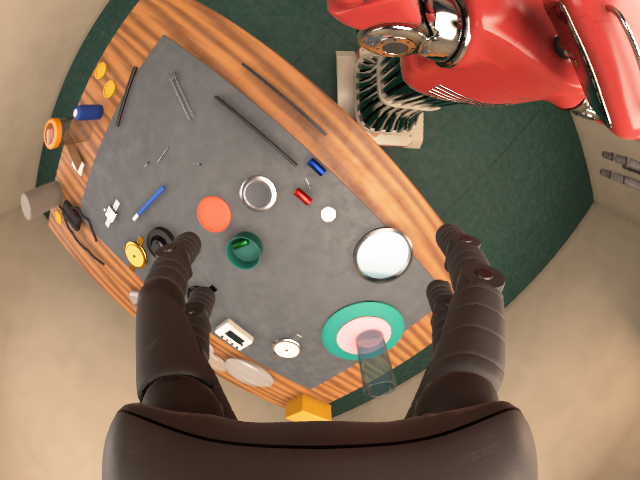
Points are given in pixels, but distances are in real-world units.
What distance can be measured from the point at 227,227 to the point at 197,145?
0.913 ft

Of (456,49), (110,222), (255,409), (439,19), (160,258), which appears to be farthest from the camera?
(255,409)

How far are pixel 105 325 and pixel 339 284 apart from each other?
2.262m

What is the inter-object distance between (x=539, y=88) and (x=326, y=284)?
2.622 feet

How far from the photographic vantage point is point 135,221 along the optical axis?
2.395 feet

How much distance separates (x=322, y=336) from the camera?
3.034ft

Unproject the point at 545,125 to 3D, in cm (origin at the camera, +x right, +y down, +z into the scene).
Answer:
(180.8, -91.8, 120.8)

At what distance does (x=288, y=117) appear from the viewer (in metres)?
0.631

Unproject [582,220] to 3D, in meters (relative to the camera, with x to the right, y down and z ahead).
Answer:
(2.806, -0.208, 1.519)

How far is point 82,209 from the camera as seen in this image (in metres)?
0.699

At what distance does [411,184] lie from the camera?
0.712m

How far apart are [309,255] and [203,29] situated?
827 mm

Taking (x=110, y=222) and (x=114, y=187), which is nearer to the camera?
(x=114, y=187)

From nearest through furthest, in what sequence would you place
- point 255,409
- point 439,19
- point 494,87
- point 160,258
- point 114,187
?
point 160,258 < point 439,19 < point 494,87 < point 114,187 < point 255,409

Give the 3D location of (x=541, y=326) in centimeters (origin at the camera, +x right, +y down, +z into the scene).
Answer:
(197.9, 77.3, 145.0)

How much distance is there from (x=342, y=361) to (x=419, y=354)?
152.0 centimetres

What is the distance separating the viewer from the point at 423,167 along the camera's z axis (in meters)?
1.399

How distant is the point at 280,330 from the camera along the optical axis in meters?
0.925

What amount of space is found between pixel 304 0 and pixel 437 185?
146.1 cm

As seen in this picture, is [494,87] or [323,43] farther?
[323,43]

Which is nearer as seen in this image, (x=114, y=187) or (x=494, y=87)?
(x=494, y=87)

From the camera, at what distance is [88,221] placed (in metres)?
0.710

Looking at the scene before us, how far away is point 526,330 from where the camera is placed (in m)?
1.564
